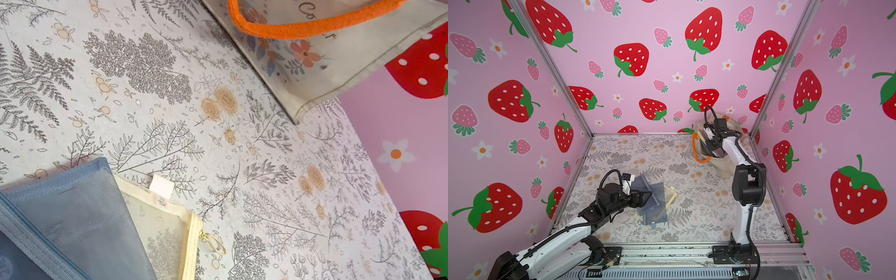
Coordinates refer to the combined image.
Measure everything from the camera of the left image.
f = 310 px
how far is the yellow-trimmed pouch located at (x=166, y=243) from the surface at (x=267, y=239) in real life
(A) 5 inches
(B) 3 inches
(A)
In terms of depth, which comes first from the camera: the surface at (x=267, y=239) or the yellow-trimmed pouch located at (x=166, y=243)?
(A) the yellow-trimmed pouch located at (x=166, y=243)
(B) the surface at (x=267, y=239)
(A)
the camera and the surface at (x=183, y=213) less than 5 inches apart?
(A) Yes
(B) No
(B)
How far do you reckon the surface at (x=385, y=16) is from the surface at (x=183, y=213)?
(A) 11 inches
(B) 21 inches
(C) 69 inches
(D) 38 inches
(A)
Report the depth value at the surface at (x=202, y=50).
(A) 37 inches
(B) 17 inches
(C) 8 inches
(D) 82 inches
(B)
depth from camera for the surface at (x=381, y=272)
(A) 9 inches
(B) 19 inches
(B)
